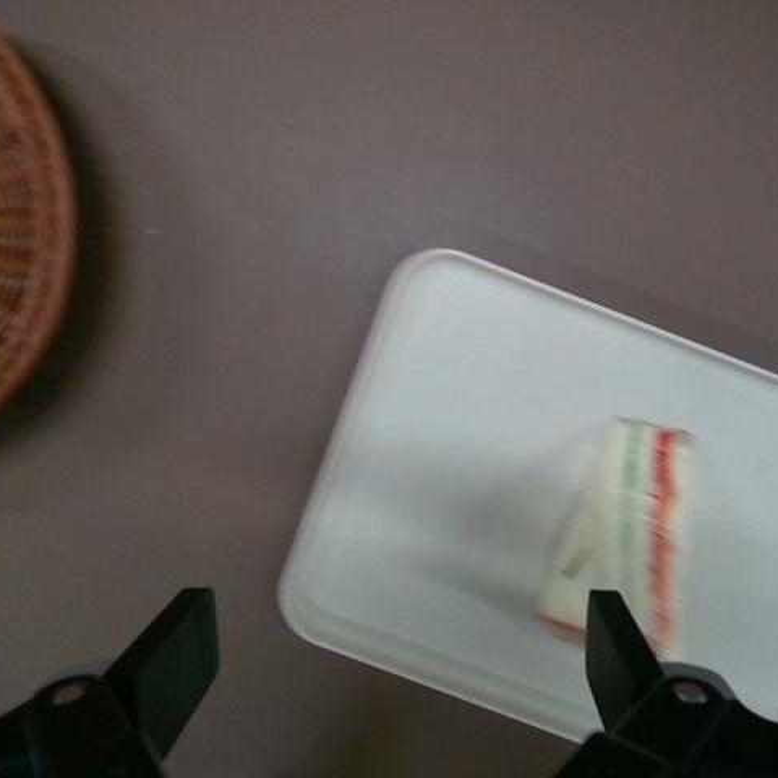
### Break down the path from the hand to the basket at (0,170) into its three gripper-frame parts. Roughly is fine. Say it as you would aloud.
ten inches to the left / six inches up / ten inches forward

